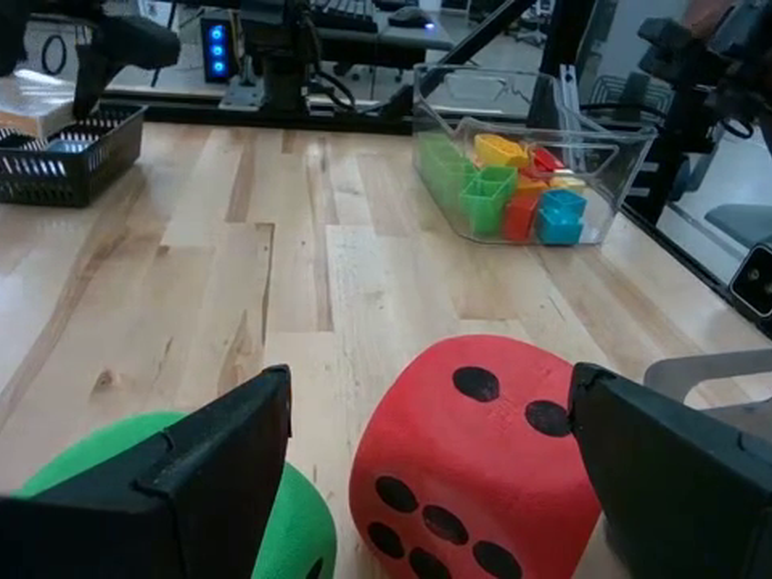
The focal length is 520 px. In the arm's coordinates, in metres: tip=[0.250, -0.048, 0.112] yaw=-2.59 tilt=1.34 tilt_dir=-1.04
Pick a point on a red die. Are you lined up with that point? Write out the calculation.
Red die: at (473, 500)
Where the gripper would land, going straight down: below the picture
Error right in the picture ≈ 0.021 m
Error up in the picture ≈ 0.015 m
Picture right, in the arm's axes = (cos(yaw), sin(yaw)) = (cos(-2.59), sin(-2.59)) = (-0.852, -0.524)
Picture up, in the arm's axes = (-sin(yaw), cos(yaw)) = (0.524, -0.852)
Move = error right · picture right + error up · picture up = 0.021 · (-0.852, -0.524) + 0.015 · (0.524, -0.852) = (-0.010, -0.024) m
Target = tip + move = (0.250, -0.048) + (-0.010, -0.024) = (0.240, -0.072) m
Length of the move = √((-0.010)² + (-0.024)²) = 0.026 m
Lined up (within 0.02 m)? 0.026 ≥ 0.02, so no
